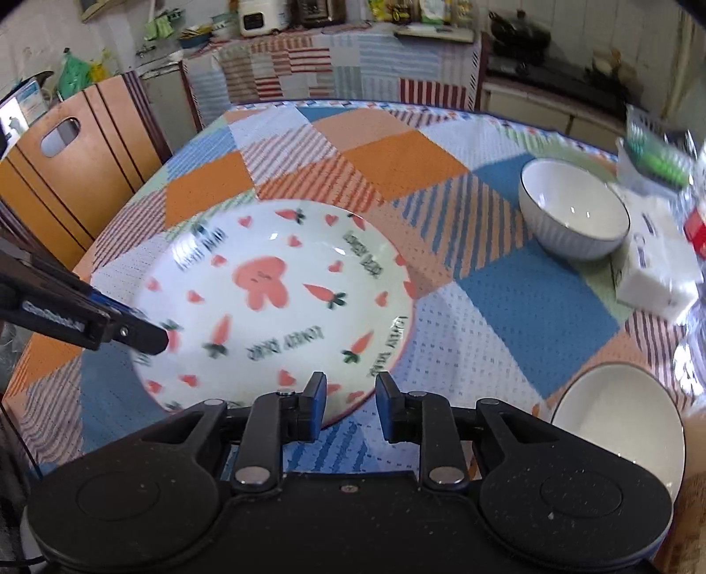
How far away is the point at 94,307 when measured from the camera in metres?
0.133

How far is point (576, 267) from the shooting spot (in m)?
0.261

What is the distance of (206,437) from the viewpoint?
0.069 metres

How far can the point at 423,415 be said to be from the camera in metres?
0.084

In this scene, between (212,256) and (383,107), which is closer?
(212,256)

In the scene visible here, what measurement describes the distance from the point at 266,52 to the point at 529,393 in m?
1.448

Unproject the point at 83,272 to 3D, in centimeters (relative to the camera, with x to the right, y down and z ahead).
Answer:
(-35.8, -4.8, 33.8)

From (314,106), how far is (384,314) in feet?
1.543

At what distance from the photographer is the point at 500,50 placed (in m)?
0.875

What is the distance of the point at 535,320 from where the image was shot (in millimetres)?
237

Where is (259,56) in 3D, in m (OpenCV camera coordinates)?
(-0.365, -1.042, 1.041)

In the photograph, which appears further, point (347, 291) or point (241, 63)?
point (241, 63)

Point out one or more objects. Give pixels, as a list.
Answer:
- white ribbed bowl (574, 221)
- tissue pack (658, 270)
- wooden chair (66, 172)

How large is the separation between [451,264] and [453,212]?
0.234 feet

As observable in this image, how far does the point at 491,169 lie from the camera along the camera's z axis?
0.354m

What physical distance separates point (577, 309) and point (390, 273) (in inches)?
6.93

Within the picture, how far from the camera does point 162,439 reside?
70 mm

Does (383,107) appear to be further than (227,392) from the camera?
Yes
